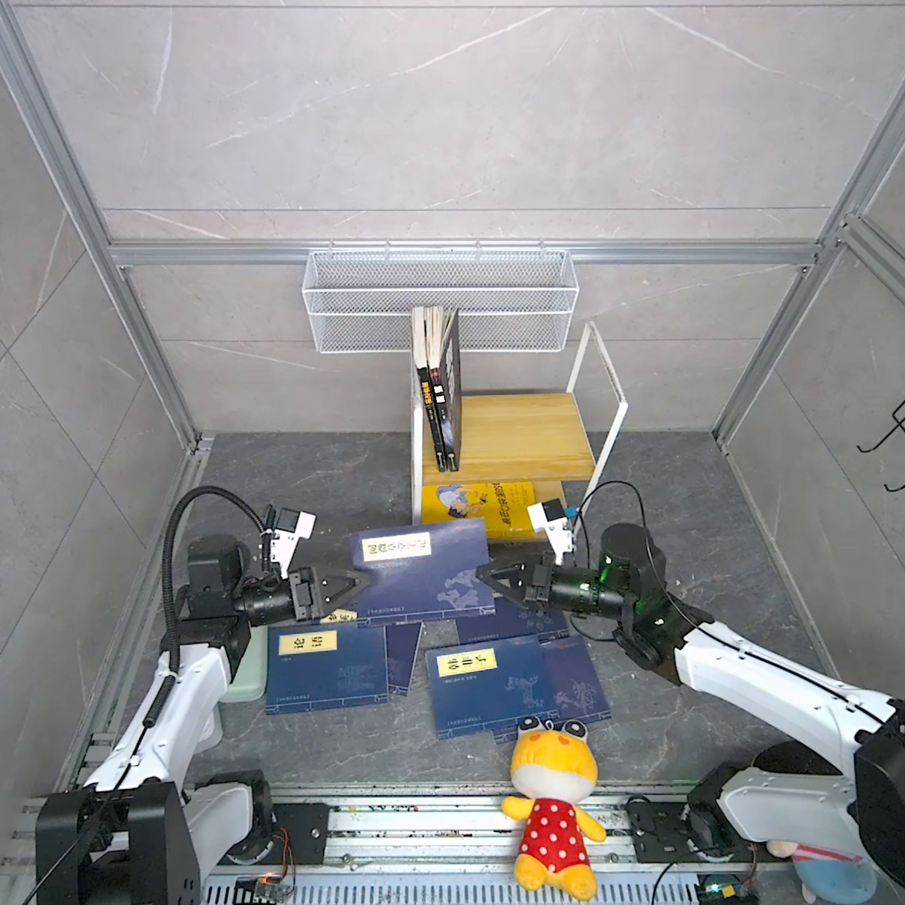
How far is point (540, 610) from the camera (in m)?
0.71
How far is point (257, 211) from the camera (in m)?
0.90
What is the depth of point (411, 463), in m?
0.86
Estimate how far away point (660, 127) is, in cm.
81.1
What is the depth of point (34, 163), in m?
0.80
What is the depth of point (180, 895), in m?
0.42
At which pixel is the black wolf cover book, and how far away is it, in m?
(454, 434), 0.834 m
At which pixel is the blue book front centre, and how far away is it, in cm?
(483, 693), 86.6 cm
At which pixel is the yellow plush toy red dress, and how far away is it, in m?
(554, 764), 0.730 m
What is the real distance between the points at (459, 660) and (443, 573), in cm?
20.2
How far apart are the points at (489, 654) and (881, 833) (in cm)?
52.3
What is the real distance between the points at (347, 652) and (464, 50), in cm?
87.1
